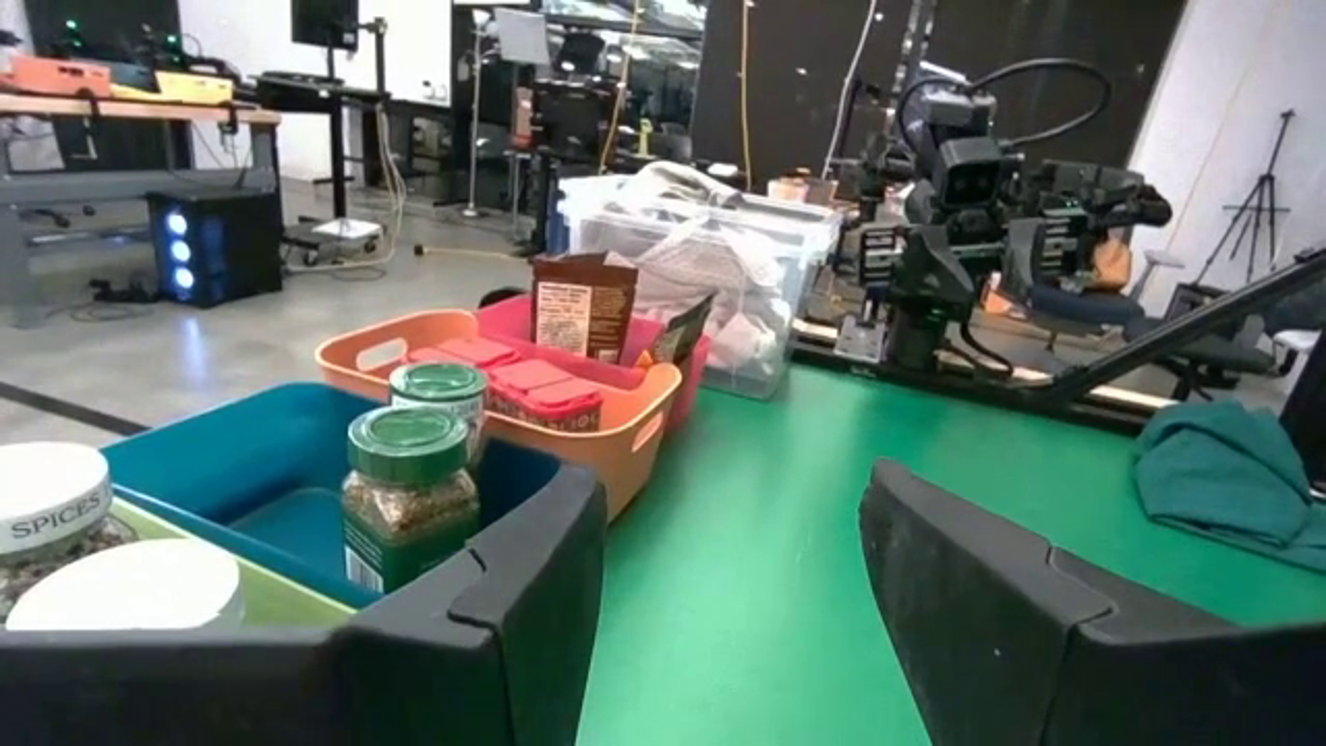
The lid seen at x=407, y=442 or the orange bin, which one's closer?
lid
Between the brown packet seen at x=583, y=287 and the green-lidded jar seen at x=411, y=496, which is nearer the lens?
green-lidded jar
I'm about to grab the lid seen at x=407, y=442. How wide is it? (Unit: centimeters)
4.4
